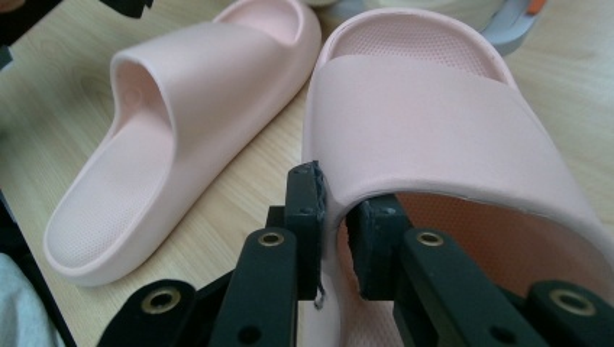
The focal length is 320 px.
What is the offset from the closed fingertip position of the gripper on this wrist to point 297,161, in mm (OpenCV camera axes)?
(-15, -15, 107)

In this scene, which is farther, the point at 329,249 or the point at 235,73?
the point at 235,73

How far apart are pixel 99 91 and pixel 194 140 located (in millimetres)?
193

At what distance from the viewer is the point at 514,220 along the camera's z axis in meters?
0.120

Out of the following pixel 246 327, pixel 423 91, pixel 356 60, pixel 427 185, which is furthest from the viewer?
pixel 356 60

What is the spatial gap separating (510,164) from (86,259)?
0.776ft

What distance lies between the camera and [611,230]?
155 mm

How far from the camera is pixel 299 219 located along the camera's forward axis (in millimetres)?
75

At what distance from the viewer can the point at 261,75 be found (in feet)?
0.698

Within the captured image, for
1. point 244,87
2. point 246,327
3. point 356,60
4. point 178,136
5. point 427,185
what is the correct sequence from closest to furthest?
point 246,327, point 427,185, point 356,60, point 178,136, point 244,87

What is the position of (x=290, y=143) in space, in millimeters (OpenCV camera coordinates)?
(-12, -21, 227)

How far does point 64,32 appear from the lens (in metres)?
0.386

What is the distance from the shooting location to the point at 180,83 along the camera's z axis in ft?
0.575

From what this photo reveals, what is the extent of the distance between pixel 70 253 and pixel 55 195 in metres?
0.097

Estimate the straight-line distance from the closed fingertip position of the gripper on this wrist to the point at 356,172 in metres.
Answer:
0.028

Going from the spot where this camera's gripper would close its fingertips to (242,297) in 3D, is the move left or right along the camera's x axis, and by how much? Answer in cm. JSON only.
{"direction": "left", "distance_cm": 2.0}

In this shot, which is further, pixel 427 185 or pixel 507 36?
pixel 507 36

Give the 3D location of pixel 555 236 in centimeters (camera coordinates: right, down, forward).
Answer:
(7.9, 2.0, 10.0)

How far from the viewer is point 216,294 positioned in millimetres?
66

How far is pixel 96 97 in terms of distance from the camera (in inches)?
12.38

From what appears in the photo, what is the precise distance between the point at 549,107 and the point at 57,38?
1.673 ft

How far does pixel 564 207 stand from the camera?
8.3 centimetres

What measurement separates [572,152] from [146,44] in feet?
0.851

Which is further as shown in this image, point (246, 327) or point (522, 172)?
point (522, 172)

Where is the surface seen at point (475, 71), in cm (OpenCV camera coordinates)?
(8.9, -5.4, 16.5)

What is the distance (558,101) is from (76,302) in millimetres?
345

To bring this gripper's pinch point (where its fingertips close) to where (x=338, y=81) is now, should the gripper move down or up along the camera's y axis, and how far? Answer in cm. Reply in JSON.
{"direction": "up", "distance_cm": 4.6}
